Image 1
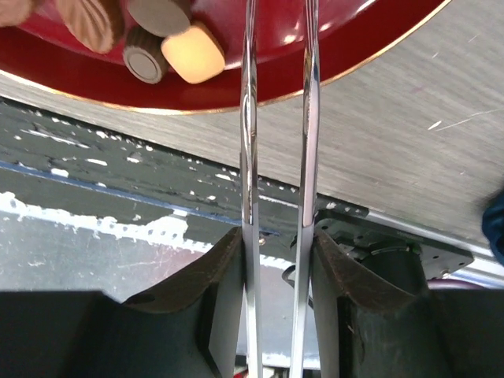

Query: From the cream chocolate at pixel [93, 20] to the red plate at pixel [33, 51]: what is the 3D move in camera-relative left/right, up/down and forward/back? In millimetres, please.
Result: 40 mm left, 7 mm down, 17 mm forward
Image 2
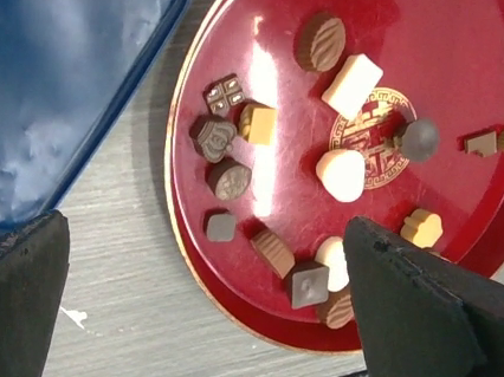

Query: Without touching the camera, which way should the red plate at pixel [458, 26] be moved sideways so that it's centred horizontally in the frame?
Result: Left
